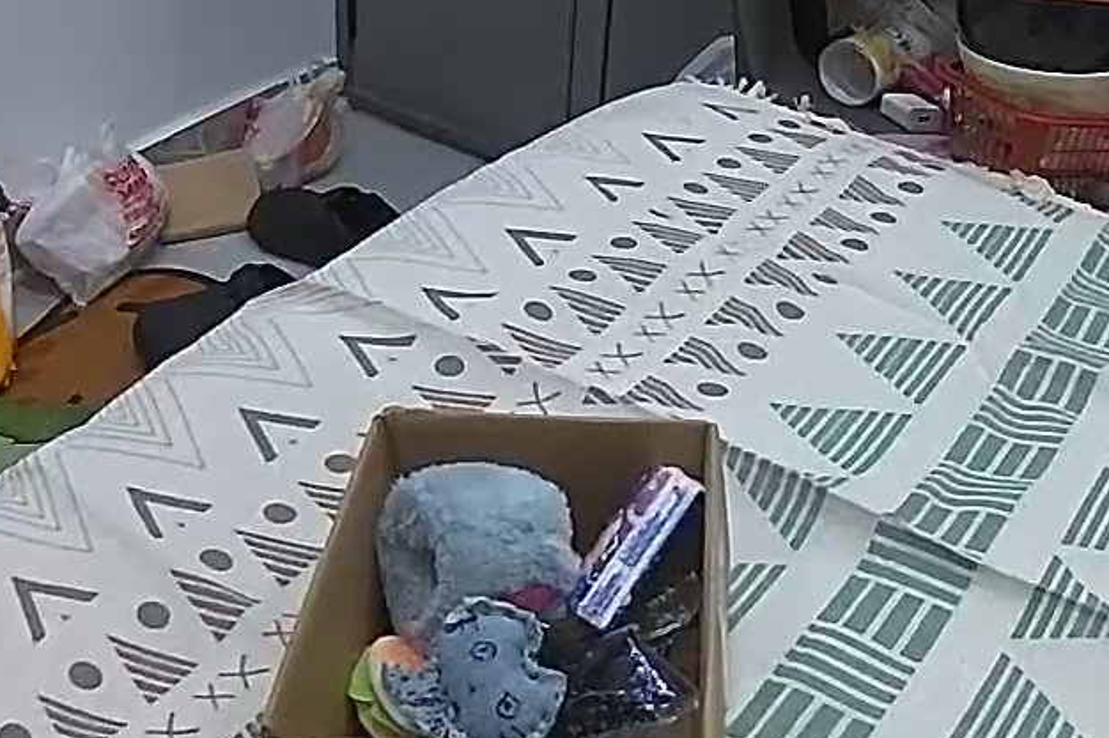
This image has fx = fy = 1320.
Question: If a sheet were pulled sideways across the picture so it covered the fluffy blue plush before the purple packet near [642, 522], which side would it come from, right or left?
Answer: left

Question: If the image is cropped to the columns between its right edge and the fluffy blue plush's center, is the purple packet near [642, 522]'s center inside the crop?
Answer: yes

